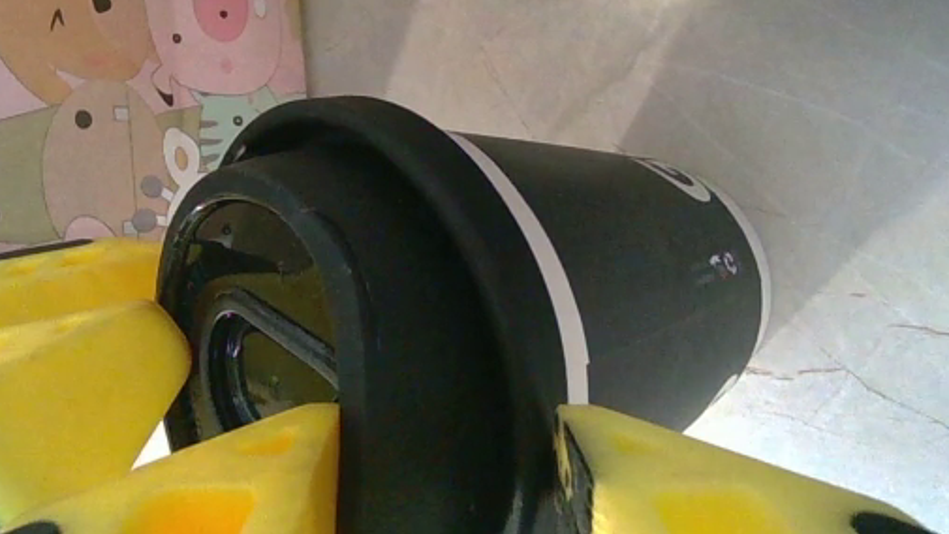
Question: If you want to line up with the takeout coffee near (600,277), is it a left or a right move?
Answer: Hmm, right.

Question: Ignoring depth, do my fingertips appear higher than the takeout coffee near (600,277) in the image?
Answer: No.

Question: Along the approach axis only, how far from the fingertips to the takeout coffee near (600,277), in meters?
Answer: Something like 0.027 meters.

